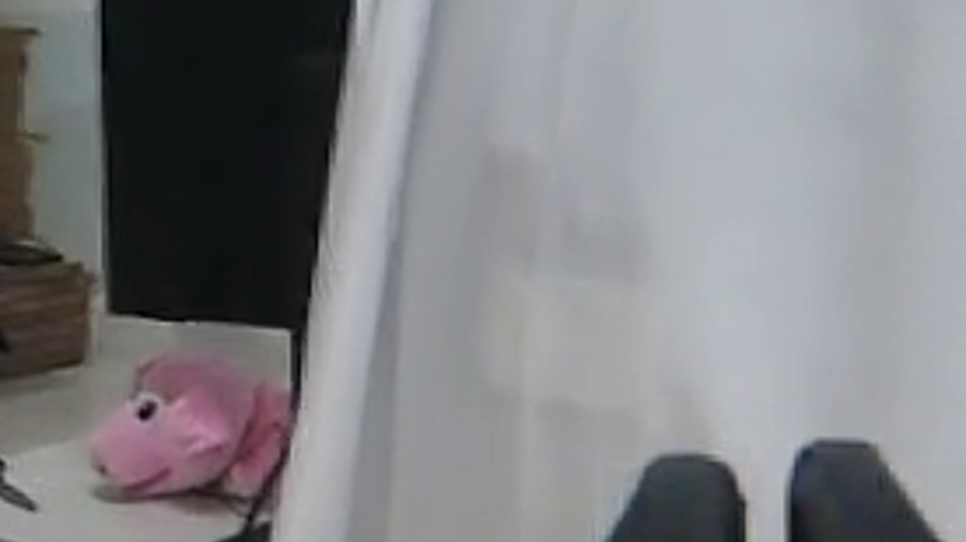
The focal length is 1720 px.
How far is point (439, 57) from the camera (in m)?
1.009
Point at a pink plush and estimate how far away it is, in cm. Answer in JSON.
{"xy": [197, 424], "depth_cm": 142.1}
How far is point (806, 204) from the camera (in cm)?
90.3
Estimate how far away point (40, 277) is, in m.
4.708
